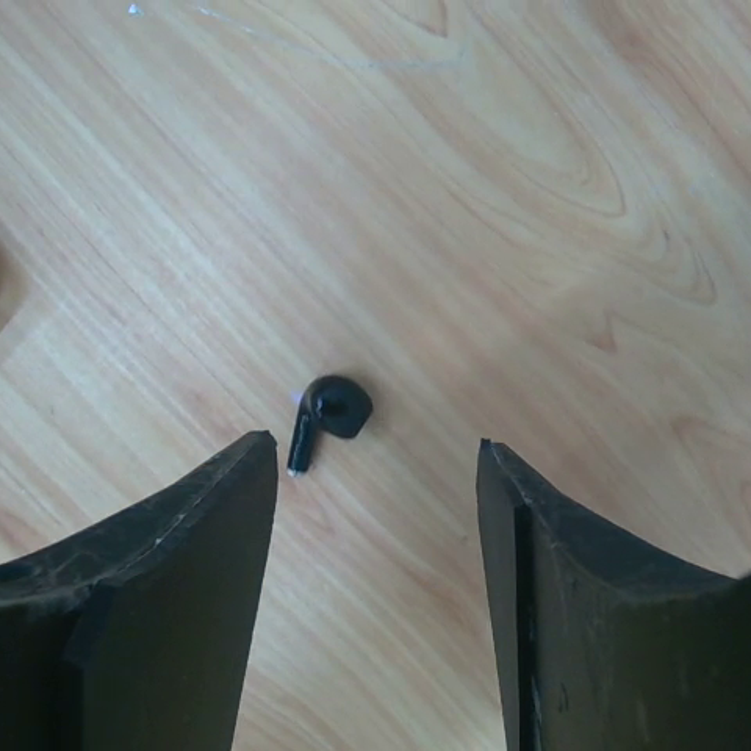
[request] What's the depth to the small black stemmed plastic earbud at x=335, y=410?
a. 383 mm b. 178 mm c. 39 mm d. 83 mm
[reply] b. 178 mm
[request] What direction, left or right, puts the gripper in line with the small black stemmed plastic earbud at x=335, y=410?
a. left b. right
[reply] a. left
